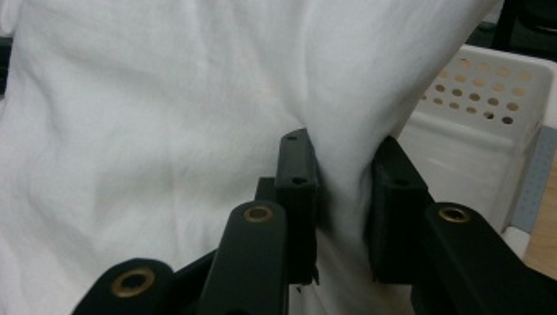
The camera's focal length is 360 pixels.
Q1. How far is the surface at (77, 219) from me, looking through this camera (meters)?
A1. 0.132 meters.

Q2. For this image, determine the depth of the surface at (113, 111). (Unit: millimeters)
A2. Roughly 141 millimeters.

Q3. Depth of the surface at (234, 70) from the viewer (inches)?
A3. Somewhere near 4.9 inches.

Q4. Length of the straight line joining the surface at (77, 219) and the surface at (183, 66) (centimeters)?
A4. My estimate is 6.7 centimeters.

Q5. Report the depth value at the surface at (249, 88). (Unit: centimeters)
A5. 12.4 centimeters from the camera.

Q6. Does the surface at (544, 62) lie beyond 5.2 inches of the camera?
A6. Yes

